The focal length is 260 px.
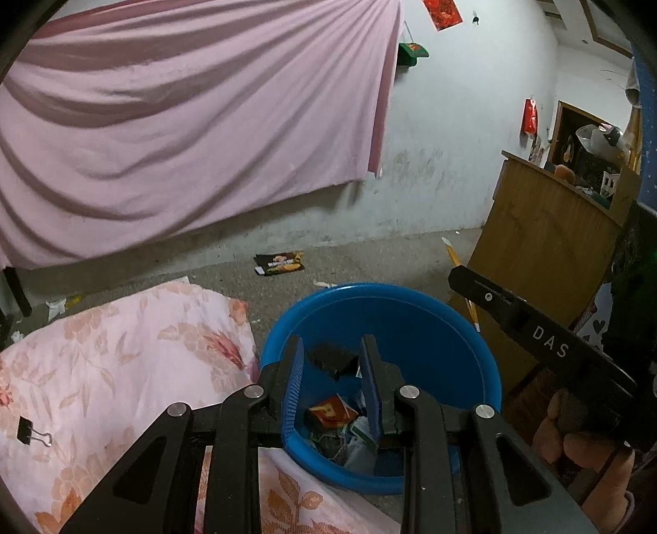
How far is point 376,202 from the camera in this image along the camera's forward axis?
1.348m

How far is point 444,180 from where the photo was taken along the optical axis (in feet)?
4.988

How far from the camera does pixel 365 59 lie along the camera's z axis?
786 mm

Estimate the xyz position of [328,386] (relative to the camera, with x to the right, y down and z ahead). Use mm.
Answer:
(-1, 211, 418)

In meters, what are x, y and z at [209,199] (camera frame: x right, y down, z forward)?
(-0.418, -0.241, 0.816)

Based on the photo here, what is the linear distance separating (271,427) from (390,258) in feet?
4.402

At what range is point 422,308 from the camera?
0.335 metres

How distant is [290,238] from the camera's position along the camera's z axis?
1213 mm

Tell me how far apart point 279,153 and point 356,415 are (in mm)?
865

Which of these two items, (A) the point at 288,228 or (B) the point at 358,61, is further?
(A) the point at 288,228

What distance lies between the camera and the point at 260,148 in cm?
82.0

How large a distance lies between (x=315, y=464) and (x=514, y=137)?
2663 mm

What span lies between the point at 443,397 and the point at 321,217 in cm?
105.0

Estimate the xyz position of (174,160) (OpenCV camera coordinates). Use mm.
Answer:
(-519, -365, 701)

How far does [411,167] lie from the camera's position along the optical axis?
1332 millimetres

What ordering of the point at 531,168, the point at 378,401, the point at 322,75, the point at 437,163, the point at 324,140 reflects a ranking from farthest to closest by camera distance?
1. the point at 437,163
2. the point at 324,140
3. the point at 322,75
4. the point at 531,168
5. the point at 378,401

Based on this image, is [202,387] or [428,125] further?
[428,125]

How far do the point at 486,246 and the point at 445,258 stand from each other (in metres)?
0.883

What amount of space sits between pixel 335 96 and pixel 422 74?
59.6 cm

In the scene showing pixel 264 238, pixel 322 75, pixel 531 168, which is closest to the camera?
pixel 531 168

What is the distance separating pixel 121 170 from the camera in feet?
1.956

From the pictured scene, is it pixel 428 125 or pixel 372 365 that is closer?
pixel 372 365

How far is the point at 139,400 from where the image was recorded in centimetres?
12.8
